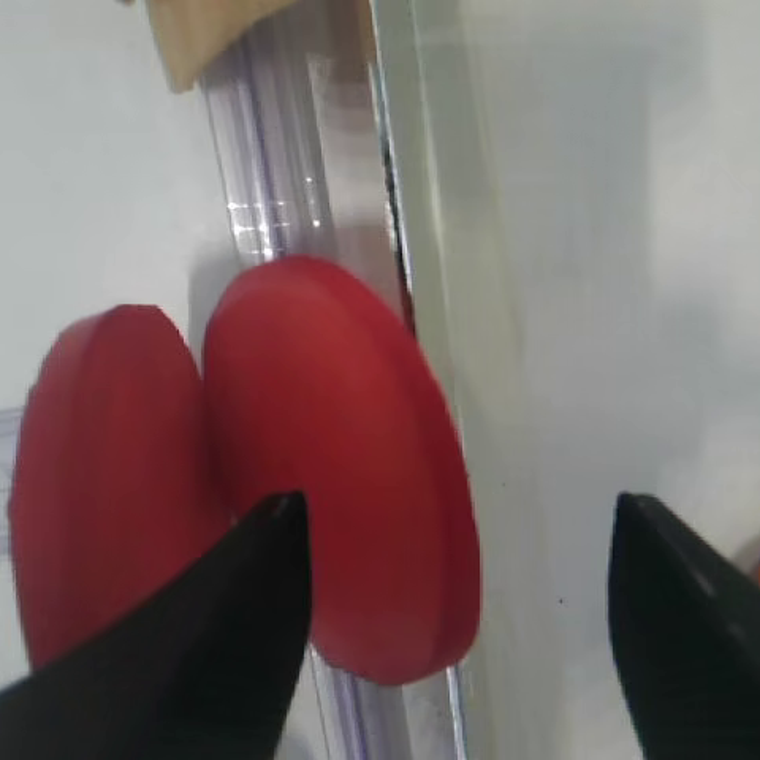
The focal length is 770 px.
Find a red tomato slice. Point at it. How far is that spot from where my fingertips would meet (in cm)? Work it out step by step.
Where the fingertips would meet: pixel (462, 524), depth ≈ 12.1 cm
Red tomato slice: pixel (325, 402), depth ≈ 12.2 cm
Ahead = object depth − fingertip depth = 12.2 − 12.1 = 0.1 cm
Right of the fingertips ≈ -2.2 cm
Down from the fingertips ≈ -1.9 cm
Total distance = √(ahead² + right² + down²) = √(0.1² + (-2.2)² + (-1.9)²) = 2.9 cm
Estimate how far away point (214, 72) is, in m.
0.170
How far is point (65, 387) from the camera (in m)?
0.111
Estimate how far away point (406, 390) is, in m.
0.115
